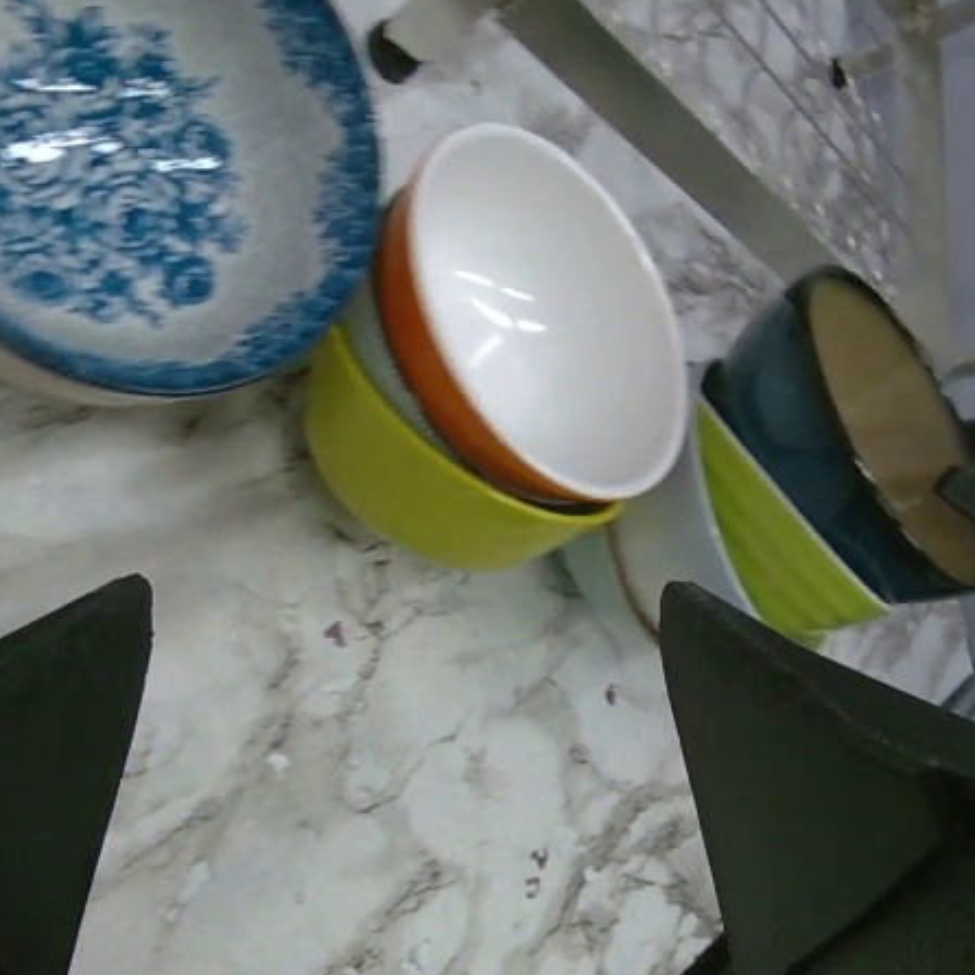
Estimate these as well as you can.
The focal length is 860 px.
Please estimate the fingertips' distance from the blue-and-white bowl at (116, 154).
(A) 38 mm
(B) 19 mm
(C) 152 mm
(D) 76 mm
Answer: (C)
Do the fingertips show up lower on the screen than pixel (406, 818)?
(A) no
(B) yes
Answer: (A)
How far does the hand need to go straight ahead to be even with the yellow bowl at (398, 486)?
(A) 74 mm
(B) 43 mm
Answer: (A)
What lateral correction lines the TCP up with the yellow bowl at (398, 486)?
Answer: Left 5 mm
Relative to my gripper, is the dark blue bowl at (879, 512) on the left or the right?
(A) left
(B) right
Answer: (B)
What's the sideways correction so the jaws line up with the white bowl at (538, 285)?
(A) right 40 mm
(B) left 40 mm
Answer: (A)
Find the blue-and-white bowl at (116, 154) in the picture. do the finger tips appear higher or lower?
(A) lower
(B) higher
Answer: (A)
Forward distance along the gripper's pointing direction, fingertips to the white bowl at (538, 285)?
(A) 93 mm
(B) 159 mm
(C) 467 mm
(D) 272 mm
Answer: (B)
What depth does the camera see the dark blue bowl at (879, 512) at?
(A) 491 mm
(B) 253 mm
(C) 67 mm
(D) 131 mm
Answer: (B)
